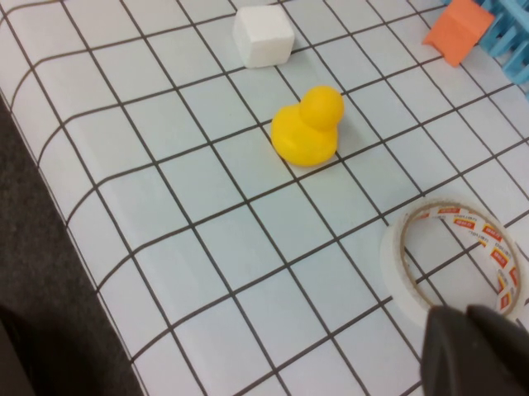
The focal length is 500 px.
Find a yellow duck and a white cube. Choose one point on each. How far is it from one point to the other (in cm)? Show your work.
Yellow duck: pixel (307, 127), depth: about 32.9 cm
White cube: pixel (263, 35), depth: about 35.9 cm
Gap in the image plane: about 7.6 cm
Depth gap = 35.9 - 32.9 = 3.0 cm
Straight-line distance = sqrt(gap in the image plane^2 + depth gap^2) = sqrt(7.6^2 + 3.0^2) = 8.2 cm
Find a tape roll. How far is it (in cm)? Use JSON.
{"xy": [455, 256], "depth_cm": 33.6}
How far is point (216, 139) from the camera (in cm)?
33.8
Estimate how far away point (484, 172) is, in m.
0.377
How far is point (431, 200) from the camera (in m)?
0.332
